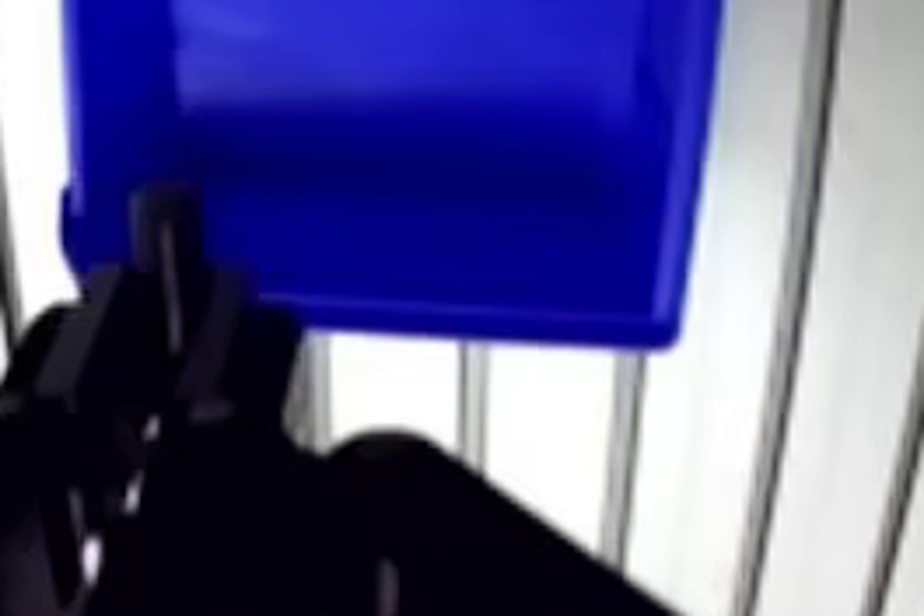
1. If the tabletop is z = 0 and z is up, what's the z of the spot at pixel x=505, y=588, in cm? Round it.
Its height is 28 centimeters.
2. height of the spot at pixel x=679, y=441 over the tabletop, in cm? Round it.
It's 0 centimeters up.
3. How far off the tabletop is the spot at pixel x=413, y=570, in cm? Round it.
It's 27 centimeters up.
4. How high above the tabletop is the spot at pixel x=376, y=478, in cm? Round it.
Its height is 26 centimeters.
